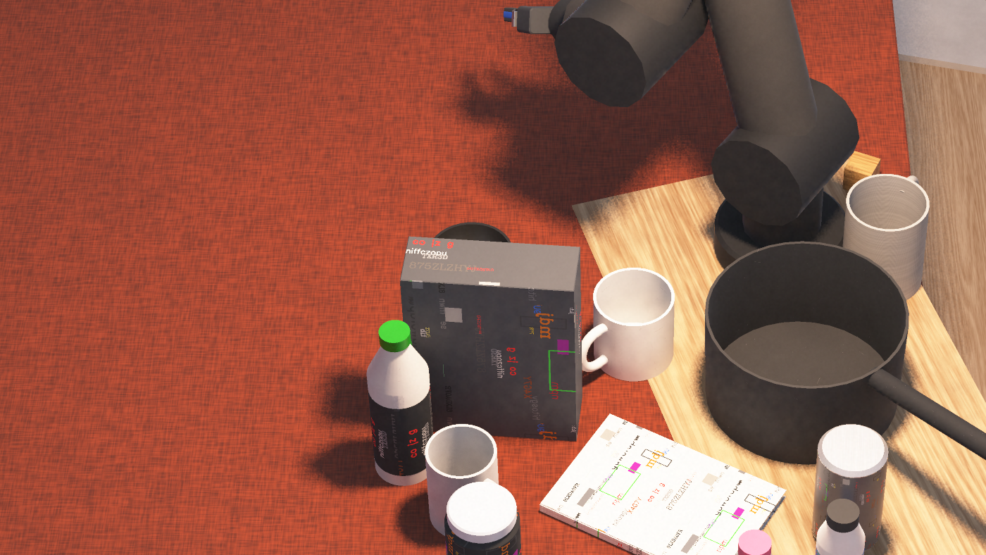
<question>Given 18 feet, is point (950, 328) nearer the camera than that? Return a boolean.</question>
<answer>true</answer>
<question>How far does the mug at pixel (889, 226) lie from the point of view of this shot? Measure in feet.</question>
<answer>10 feet</answer>
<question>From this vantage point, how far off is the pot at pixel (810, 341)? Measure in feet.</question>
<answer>10 feet</answer>
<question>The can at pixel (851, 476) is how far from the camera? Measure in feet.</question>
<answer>9 feet</answer>
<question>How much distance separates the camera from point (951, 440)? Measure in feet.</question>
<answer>9 feet</answer>
